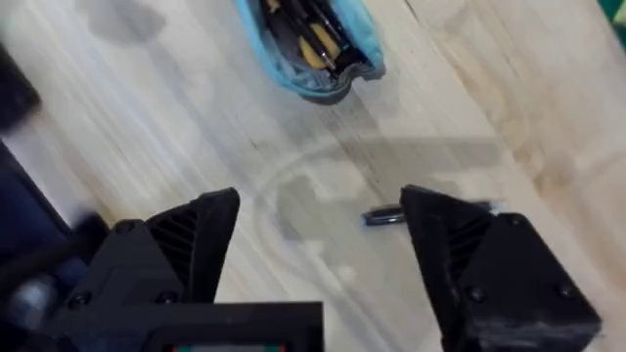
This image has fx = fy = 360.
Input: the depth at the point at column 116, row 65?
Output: 38.6 cm
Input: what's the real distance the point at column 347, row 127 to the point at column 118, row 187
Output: 26.6 cm
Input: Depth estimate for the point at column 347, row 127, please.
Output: 37.2 cm
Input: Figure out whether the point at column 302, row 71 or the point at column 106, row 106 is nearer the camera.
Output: the point at column 302, row 71
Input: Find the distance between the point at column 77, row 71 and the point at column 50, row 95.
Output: 4.3 cm
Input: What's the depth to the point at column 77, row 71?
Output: 39.1 cm
